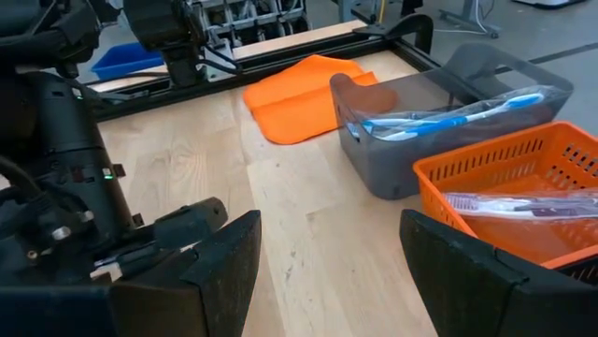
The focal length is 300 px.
[request] Looking at this image, is the grey bin located at [402, 164] placed to the right or the left of the orange bin located at [505, 237]?
[reply] left
[request] With a forward move of 25 cm, do the fingertips end up beyond where they'd be level with the orange bin located at [505, 237]?
[reply] yes
[request] moving the gripper 10 cm forward: do the fingertips end up past the grey bin located at [402, 164]?
[reply] no
[request] Which direction in the image, down or up, should the grey bin located at [402, 164] be moved toward the orange bin located at [505, 237]?
[reply] down
